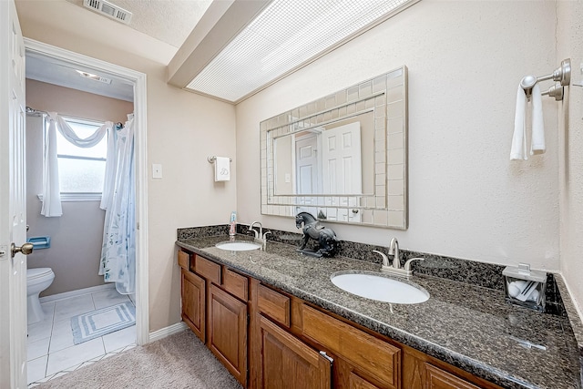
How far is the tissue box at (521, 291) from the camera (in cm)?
82.4
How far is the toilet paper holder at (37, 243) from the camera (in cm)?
263.7
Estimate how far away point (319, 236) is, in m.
1.508
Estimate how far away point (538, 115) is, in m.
0.815
